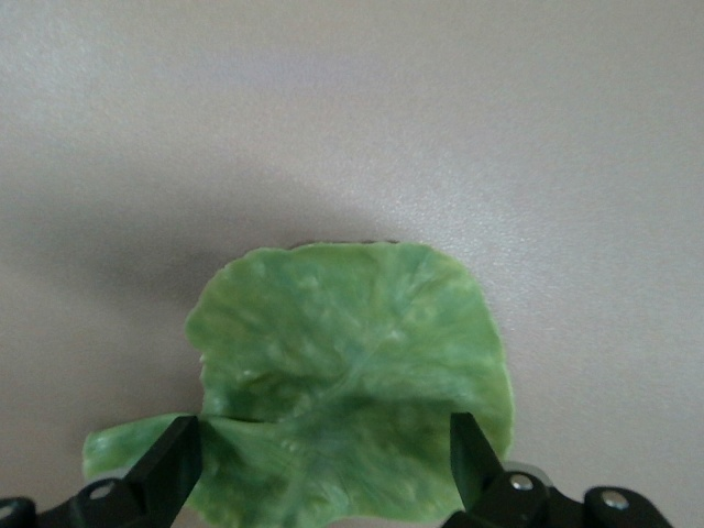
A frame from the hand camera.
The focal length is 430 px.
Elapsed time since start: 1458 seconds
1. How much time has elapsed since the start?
The elapsed time since the start is 1458 seconds.
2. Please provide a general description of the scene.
A green, leaf-like item resembling lettuce rests on a plain, pale surface with a slight sheen. Two black gripper fingers with metal screws reach in from the lower corners, and a soft shadow falls on the left side of the surface.
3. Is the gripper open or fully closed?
The gripper is open, with a clear gap between its two fingers.
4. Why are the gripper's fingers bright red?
The gripper's fingers are black, not bright red.
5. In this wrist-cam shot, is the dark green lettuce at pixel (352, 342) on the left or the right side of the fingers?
right
